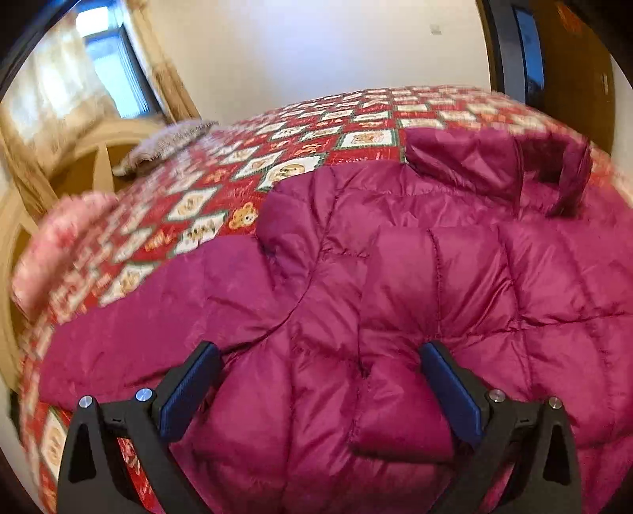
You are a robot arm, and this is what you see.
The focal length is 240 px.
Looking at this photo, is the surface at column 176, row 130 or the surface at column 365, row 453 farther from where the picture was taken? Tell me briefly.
The surface at column 176, row 130, it's more distant.
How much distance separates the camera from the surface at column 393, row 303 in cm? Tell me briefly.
About 10.7 cm from the camera.
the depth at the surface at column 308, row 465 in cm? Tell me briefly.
Its depth is about 7.2 cm.
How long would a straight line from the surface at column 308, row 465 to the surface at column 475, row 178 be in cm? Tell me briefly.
Looks like 20.1 cm.
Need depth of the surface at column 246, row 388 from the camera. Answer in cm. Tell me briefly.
About 9.5 cm from the camera.
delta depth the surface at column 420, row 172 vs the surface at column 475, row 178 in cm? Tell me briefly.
It's 3.4 cm deeper.
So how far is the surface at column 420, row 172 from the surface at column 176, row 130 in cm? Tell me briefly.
Around 141.6 cm, point to point.
